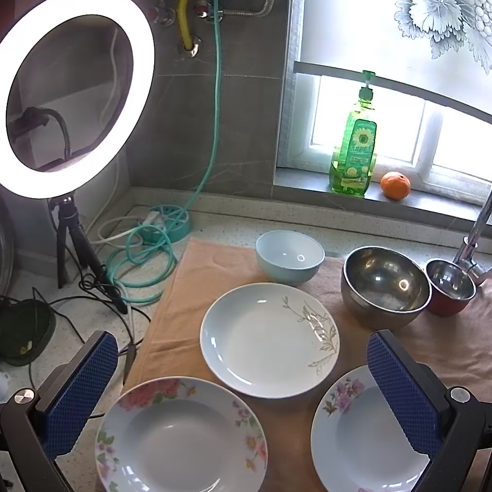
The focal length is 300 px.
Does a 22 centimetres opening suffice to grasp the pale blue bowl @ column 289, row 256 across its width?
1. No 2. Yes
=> 2
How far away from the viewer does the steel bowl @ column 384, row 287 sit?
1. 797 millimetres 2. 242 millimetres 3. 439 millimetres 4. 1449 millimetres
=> 3
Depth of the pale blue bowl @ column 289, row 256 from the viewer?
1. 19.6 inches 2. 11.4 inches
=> 1
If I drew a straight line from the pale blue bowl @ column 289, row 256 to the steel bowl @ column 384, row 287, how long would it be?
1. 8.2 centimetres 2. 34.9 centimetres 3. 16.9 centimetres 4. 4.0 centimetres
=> 3
